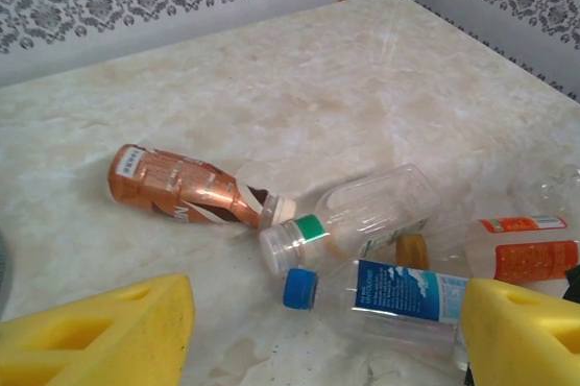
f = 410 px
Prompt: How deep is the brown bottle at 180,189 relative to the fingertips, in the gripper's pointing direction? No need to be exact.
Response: The brown bottle at 180,189: 0.23 m.

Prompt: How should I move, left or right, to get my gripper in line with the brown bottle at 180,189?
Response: Easy: left.

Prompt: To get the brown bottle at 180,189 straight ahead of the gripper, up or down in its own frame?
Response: It's down in the gripper's frame.

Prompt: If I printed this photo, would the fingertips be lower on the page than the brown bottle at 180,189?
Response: Yes.

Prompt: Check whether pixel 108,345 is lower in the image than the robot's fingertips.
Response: Yes.

